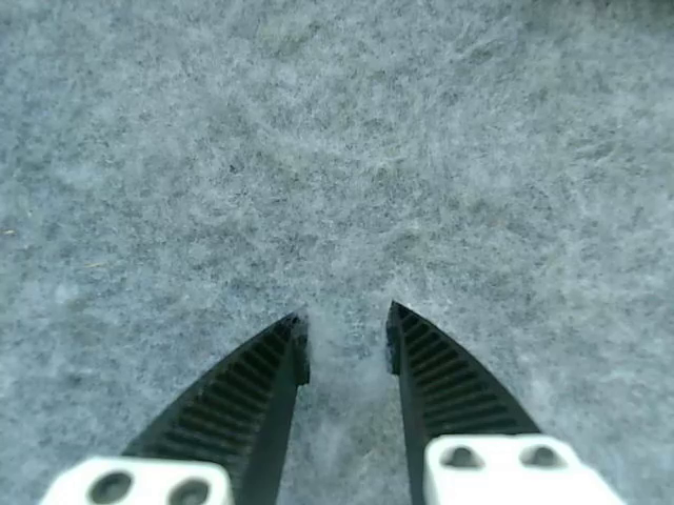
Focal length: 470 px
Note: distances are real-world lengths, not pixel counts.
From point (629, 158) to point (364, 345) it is 87 mm.
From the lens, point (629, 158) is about 129 mm away.
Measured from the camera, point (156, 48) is 140 mm away.
